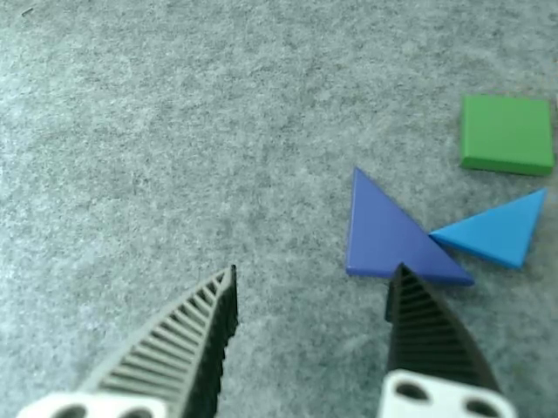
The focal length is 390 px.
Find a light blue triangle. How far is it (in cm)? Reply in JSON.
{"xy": [498, 230], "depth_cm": 13.5}
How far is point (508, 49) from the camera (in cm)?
16.9
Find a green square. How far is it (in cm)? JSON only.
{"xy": [508, 132], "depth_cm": 14.8}
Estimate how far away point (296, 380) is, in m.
0.14
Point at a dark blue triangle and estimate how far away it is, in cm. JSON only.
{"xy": [384, 236], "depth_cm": 14.0}
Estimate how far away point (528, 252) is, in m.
0.14
